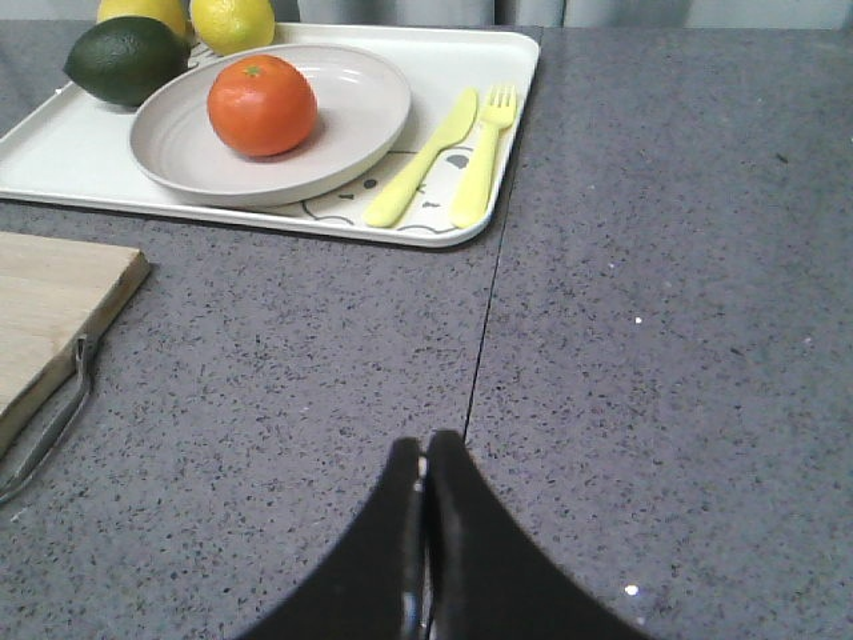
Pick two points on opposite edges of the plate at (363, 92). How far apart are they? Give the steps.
Actual size ≈ 19.7 cm
Edges: (133, 157), (409, 95)
Apparent size = √((409 − 133)² + (157 − 95)²) = 283 px
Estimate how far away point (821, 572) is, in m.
0.251
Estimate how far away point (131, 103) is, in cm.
52.4
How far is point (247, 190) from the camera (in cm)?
44.8
